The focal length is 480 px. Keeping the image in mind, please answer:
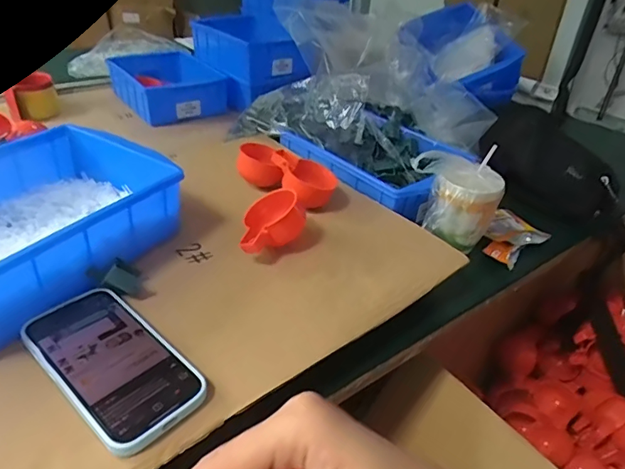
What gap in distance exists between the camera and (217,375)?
365 millimetres

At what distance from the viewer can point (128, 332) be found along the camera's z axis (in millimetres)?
375

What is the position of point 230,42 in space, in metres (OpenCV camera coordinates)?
(-0.161, -0.377, 0.935)

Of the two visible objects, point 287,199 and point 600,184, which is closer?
point 287,199

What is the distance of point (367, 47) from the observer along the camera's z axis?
3.297 feet

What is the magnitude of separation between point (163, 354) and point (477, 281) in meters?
0.363

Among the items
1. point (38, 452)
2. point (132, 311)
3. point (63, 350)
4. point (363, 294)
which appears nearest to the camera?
point (38, 452)

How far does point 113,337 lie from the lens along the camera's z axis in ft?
1.217

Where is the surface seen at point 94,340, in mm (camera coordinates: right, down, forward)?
(-168, 82, 367)

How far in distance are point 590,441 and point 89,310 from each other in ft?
2.187

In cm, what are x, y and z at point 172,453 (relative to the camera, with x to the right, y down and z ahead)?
(-9.2, 14.5, 31.5)

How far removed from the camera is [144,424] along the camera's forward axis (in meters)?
0.315

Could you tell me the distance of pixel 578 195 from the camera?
0.669m

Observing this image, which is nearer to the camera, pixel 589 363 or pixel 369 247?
pixel 369 247

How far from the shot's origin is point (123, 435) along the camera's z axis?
0.307 meters

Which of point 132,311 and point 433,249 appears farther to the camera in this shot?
point 433,249

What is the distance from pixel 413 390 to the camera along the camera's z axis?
53.3cm

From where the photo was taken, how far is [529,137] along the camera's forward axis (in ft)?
2.468

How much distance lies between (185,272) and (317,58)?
1.871ft

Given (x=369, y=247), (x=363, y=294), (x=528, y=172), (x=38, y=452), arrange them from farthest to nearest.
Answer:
(x=528, y=172), (x=369, y=247), (x=363, y=294), (x=38, y=452)

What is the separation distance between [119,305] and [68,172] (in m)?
0.226

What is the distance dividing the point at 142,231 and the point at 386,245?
24.4cm

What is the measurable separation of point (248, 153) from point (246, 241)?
15.2 centimetres
